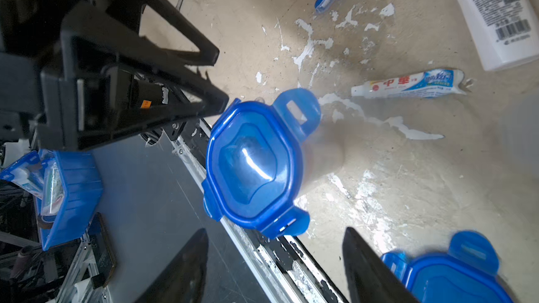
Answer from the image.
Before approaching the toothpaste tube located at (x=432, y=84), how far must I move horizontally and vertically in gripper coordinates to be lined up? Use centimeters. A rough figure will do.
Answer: The alignment correction needed for the toothpaste tube located at (x=432, y=84) in the gripper frame is 16 centimeters right and 3 centimeters up.
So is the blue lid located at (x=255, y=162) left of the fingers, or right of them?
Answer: For the blue lid located at (x=255, y=162), it's left.
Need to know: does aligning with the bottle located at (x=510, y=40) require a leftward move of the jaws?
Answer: No
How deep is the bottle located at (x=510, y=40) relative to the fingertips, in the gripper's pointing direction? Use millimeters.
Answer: About 119 millimeters.
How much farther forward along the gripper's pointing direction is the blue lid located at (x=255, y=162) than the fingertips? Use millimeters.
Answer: The blue lid located at (x=255, y=162) is 57 millimeters ahead.
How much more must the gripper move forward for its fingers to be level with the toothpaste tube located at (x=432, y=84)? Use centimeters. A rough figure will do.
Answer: The toothpaste tube located at (x=432, y=84): 14 centimeters.
